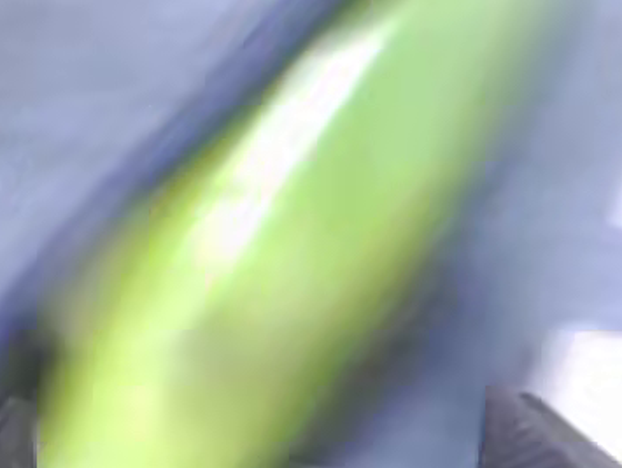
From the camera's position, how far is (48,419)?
0.12m

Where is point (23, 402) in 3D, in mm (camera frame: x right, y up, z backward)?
(-37, -22, -109)

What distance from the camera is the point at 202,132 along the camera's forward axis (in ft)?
0.38

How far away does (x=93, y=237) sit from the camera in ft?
0.39

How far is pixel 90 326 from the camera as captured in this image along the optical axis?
12.1 cm

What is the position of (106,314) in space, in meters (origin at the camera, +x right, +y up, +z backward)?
(-0.029, -0.011, -0.121)

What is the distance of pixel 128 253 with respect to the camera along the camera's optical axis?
120 millimetres

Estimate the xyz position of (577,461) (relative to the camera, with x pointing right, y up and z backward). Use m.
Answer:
(0.029, -0.025, -0.097)

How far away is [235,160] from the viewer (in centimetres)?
11.6

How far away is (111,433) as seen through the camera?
122 mm

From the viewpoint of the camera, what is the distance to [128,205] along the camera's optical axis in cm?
11.9

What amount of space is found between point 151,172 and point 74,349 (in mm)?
28

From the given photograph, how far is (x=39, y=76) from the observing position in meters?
0.12
